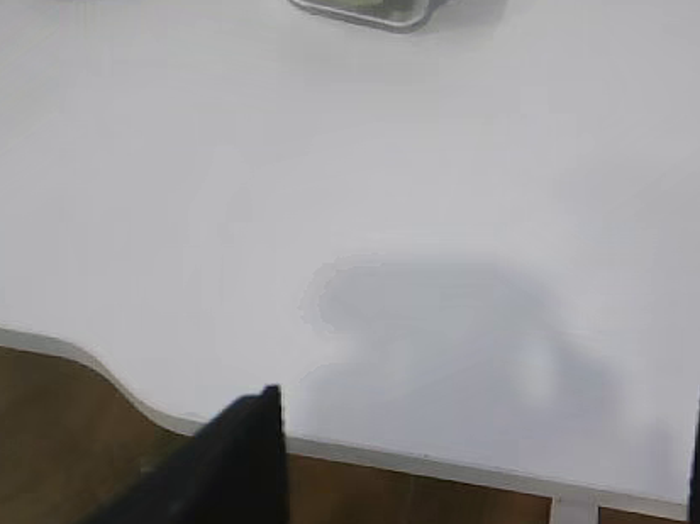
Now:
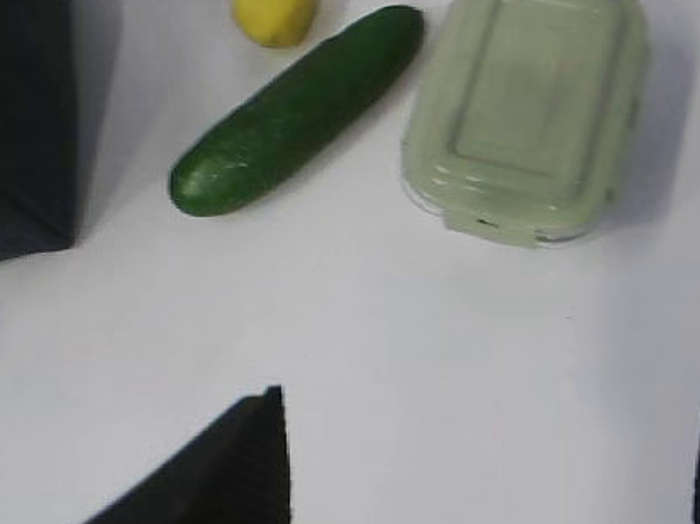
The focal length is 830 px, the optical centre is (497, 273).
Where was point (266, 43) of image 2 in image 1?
out of view
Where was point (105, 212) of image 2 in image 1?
out of view
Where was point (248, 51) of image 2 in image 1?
out of view
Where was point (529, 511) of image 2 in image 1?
[377, 226]
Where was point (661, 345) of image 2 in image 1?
[502, 106]
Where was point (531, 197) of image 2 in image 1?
out of view
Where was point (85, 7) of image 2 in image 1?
out of view
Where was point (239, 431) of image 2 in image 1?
on the gripper
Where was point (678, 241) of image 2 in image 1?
[514, 37]
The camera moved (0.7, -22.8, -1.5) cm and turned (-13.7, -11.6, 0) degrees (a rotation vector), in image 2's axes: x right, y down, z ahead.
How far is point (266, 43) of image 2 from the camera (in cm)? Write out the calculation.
Same point in image 1: out of view, so can't triangulate
Depth ≈ 48.0 cm
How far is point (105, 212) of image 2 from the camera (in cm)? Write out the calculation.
Same point in image 1: out of view, so can't triangulate
Depth ≈ 46.5 cm
